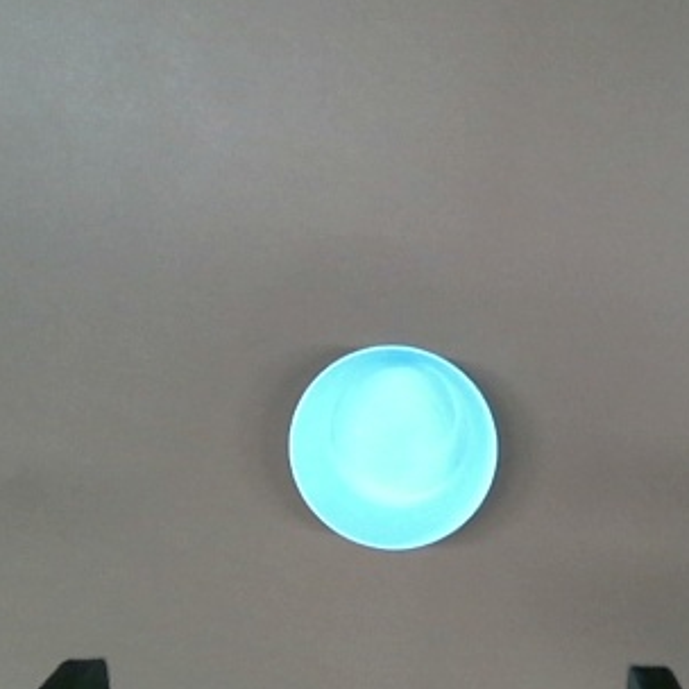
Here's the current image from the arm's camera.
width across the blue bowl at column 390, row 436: 123 mm
